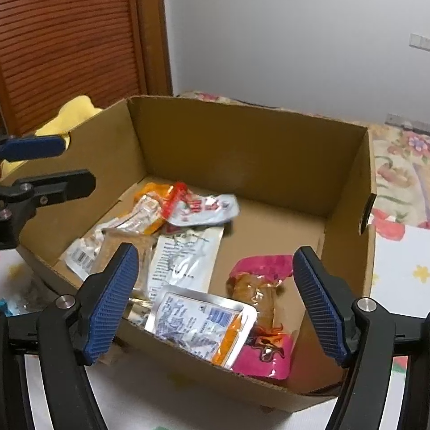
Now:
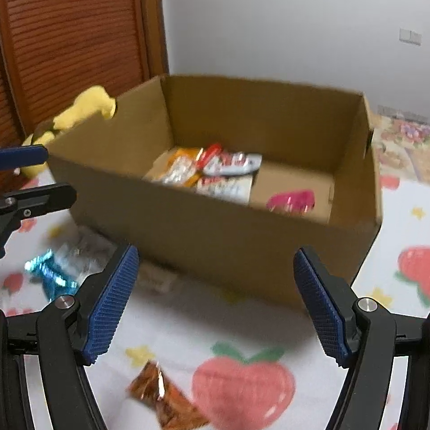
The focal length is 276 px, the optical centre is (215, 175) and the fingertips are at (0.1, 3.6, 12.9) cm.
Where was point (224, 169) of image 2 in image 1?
[192, 217]
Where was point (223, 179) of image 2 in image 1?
[190, 229]
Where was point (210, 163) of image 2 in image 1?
[175, 208]
